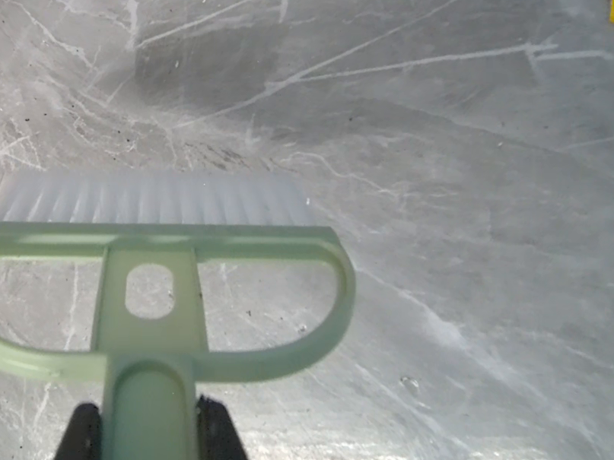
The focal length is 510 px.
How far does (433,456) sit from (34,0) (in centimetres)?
24.2

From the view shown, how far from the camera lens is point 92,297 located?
0.729 feet

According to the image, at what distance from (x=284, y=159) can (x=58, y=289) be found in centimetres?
11.7

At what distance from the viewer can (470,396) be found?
8.61 inches

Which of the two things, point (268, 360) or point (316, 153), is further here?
point (316, 153)

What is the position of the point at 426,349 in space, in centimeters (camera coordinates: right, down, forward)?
(3.9, 3.8, 21.7)

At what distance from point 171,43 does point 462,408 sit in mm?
170

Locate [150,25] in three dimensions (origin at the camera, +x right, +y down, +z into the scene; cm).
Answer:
(-6.7, -8.4, 20.8)

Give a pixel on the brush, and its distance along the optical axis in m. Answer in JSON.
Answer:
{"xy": [148, 249], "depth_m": 0.114}

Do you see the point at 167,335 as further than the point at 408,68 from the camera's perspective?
No

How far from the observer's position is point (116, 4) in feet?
0.682

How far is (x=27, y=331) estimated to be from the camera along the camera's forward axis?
22.6 cm

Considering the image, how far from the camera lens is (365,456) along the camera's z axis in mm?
223

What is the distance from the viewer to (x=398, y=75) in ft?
0.679

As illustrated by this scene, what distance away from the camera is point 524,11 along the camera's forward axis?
0.203 metres

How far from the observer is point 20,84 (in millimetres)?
213

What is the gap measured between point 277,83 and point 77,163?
9.6 centimetres
